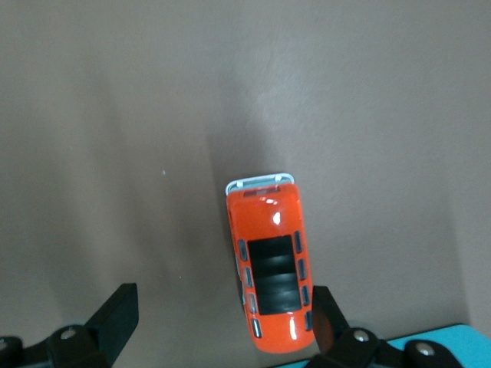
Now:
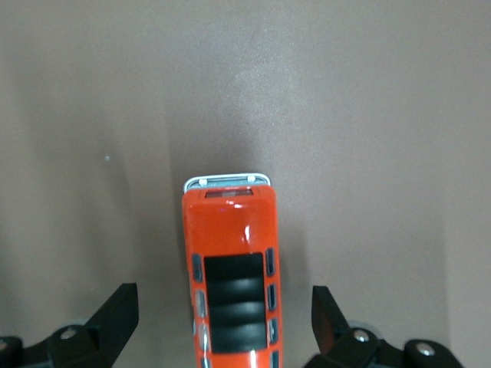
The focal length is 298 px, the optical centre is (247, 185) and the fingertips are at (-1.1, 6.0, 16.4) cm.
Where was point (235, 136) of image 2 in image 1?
[262, 145]
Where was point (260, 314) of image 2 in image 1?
[294, 283]
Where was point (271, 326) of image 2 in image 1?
[303, 291]
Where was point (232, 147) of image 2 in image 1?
[260, 154]
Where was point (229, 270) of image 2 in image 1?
[267, 250]
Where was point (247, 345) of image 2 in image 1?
[286, 307]
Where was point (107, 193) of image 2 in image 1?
[165, 200]
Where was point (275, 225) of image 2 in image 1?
[299, 213]
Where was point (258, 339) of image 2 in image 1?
[294, 302]
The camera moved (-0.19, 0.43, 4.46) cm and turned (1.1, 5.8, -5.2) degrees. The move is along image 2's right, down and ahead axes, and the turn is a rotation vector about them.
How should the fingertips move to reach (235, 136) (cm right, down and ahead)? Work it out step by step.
In image 1: (262, 145)
Lens distortion: small
With the camera's turn undone = (262, 145) rotated by (-1.1, -5.8, 5.2) degrees = (235, 151)
Disparity in y = 151 − 136 = 15 px
Pixels from centre = 151 − 185 = -34 px
Depth = (focal length × move down − pixels from centre × move ahead) / disparity = (298 × 0.43 − (-34) × 4.46) / 15 = (128.14 − (-151.64)) / 15 = 279.78 / 15 = 18.7 cm
Right of the camera = (x − centre x) × depth / focal length = (235 − 247) × 18.7 / 298 = -0.8 cm
Down from the camera = (y − centre y) × depth / focal length = (136 − 185) × 18.7 / 298 = -3.1 cm
From the fingertips = (right, down, depth) − fingertips = (-0.8, -3.1, 18.7) − (-1.1, 6.0, 16.4) = (0.3, -9.1, 2.3) cm
Is that point where the fingertips would close? no
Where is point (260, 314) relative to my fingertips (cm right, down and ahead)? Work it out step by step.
In image 1: (294, 283)
Lens distortion: small
With the camera's turn undone = (294, 283) rotated by (-1.1, -5.8, 5.2) degrees = (254, 291)
Disparity in y = 291 − 314 = -23 px
Pixels from centre = 291 − 185 = 106 px
Depth = (focal length × move down − pixels from centre × move ahead) / disparity = (298 × 0.43 − 106 × 4.46) / (-23) = (128.14 − 472.76) / (-23) = -344.62 / (-23) = 15.0 cm
Right of the camera = (x − centre x) × depth / focal length = (260 − 247) × 15.0 / 298 = 0.7 cm
Down from the camera = (y − centre y) × depth / focal length = (314 − 185) × 15.0 / 298 = 6.5 cm
From the fingertips = (right, down, depth) − fingertips = (0.7, 6.5, 15.0) − (-1.1, 6.0, 16.4) = (1.8, 0.5, -1.4) cm
Is that point where the fingertips would close? yes
